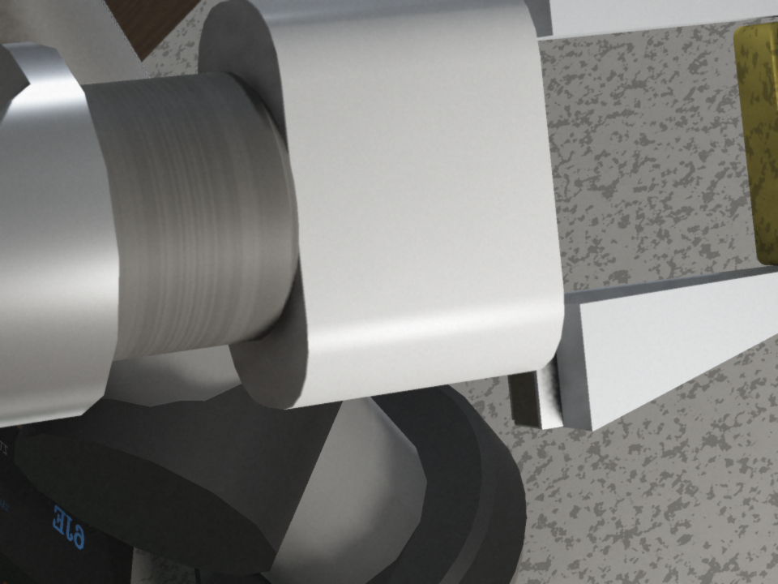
Prompt: depth of the spot at pixel column 494, row 536
(A) 95 cm (B) 201 cm
Response: A

Prompt: Is the separation between the spot at pixel column 654, row 200 and the camera under 50 cm?
(A) No (B) Yes
Response: A

Prompt: Compared with the spot at pixel column 390, row 281, is the spot at pixel column 204, row 14 closer to the camera?
(A) No (B) Yes
Response: A

Prompt: Which is the far one, the spot at pixel column 495, row 378 or the spot at pixel column 149, row 69?
(A) the spot at pixel column 495, row 378 (B) the spot at pixel column 149, row 69
Response: B

Prompt: Work out how far the spot at pixel column 494, row 298 is from the camera's viewpoint.
(A) 53 cm (B) 88 cm
Response: A

